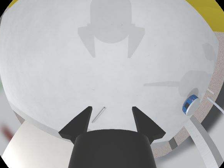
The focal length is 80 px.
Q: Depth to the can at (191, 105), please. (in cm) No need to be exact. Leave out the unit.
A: 19
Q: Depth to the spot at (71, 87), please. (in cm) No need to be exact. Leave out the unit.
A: 20
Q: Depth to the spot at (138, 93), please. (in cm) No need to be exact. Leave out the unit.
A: 21
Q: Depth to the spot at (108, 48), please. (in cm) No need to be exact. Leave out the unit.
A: 16
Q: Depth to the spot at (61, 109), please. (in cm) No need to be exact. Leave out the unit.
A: 24
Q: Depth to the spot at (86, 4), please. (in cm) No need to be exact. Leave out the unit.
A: 12
